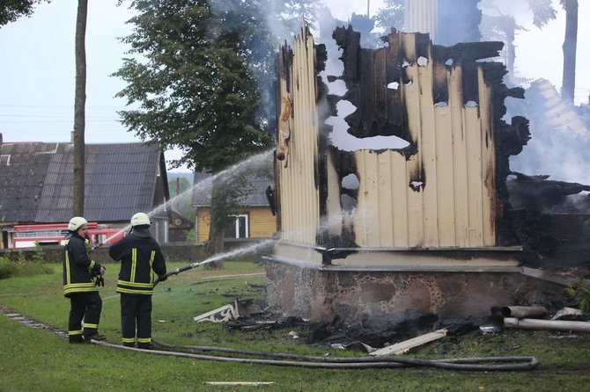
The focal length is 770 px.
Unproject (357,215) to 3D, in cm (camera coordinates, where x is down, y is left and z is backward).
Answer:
(29, -91, -1116)

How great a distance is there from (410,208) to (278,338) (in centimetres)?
262

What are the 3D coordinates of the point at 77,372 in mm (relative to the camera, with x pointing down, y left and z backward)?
(1919, 2369, -8414)

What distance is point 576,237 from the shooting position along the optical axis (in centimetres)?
1233

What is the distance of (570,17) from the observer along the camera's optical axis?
25.1m

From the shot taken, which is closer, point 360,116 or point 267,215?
point 360,116

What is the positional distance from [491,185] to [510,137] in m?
0.73

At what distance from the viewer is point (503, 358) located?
791cm

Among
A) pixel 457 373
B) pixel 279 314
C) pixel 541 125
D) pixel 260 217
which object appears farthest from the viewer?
pixel 260 217

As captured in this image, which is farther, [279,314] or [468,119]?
[279,314]

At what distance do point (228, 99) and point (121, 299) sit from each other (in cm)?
1601

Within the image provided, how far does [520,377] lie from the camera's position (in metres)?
7.20

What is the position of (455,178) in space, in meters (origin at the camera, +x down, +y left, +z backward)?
(-0.24, -2.27, -10.95)

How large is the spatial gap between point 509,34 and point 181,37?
10.9 metres

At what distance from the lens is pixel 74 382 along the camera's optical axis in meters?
7.75

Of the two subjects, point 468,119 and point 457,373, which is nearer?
point 457,373

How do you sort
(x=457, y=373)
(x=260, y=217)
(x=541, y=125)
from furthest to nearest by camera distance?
(x=260, y=217) > (x=541, y=125) > (x=457, y=373)

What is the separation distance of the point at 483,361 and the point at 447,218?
10.5 feet

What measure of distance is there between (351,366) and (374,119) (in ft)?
13.9

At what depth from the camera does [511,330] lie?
32.0 ft

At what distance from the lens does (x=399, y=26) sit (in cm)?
2106

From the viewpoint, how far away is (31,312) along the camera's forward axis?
586 inches

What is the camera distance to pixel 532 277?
10672mm
